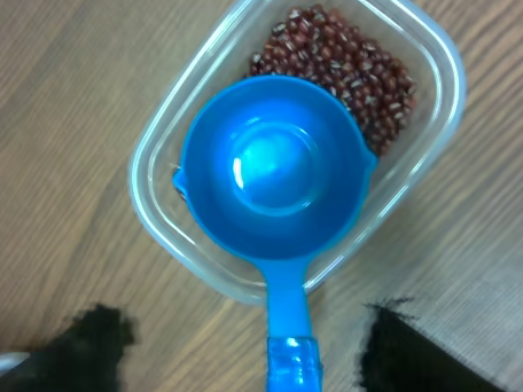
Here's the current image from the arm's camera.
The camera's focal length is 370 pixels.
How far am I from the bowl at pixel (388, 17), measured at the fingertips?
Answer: The fingertips are 0.150 m from the bowl at pixel (388, 17).
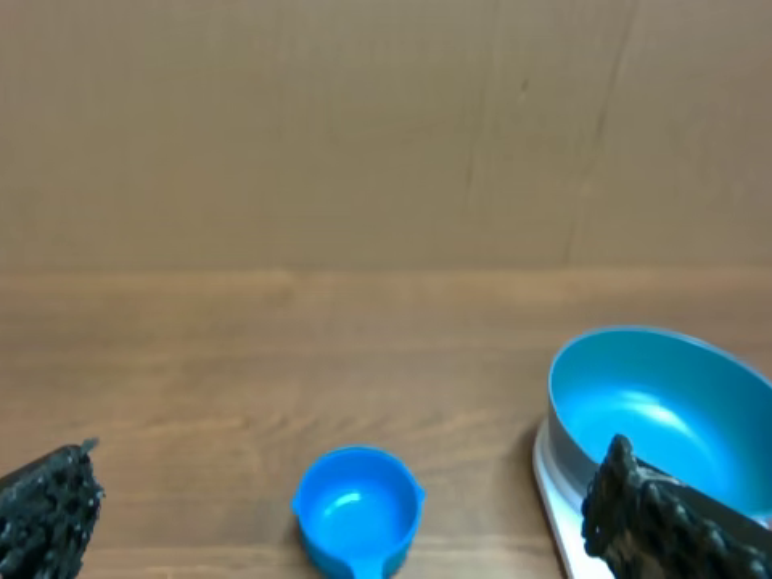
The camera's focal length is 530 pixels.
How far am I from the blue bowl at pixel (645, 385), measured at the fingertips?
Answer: The fingertips are 0.424 m from the blue bowl at pixel (645, 385).
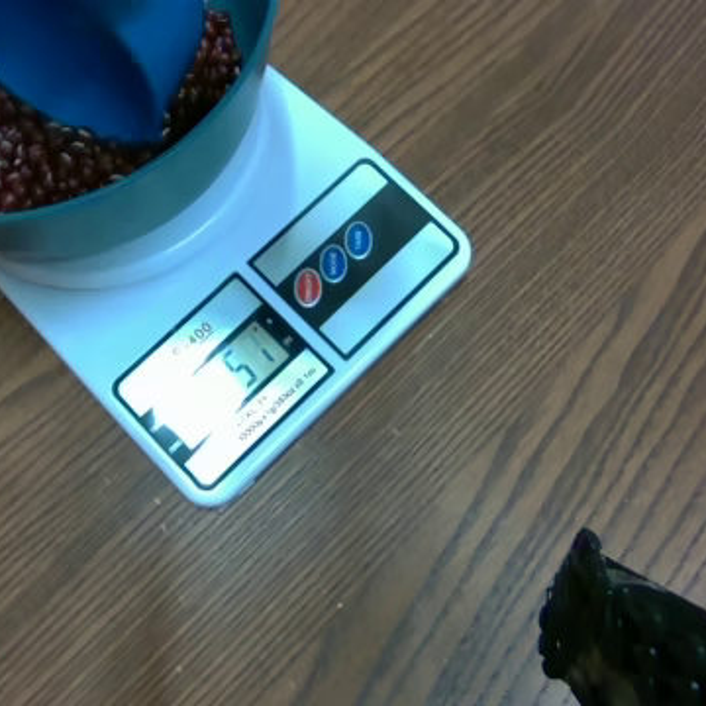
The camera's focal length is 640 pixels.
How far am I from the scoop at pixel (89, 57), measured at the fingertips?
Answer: The fingertips are 0.168 m from the scoop at pixel (89, 57).
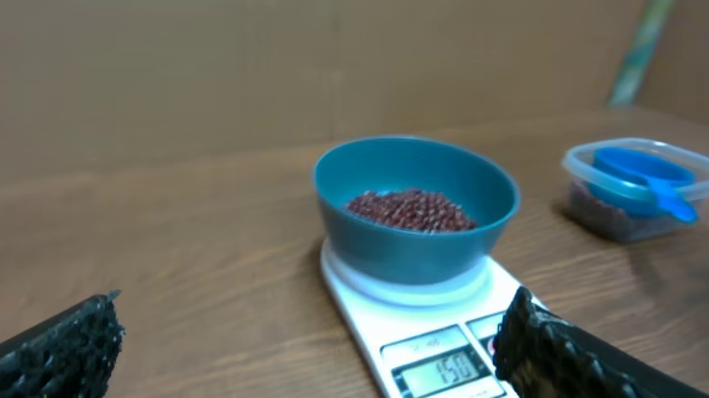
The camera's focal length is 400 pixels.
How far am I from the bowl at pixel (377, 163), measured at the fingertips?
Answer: The fingertips are 0.327 m from the bowl at pixel (377, 163).
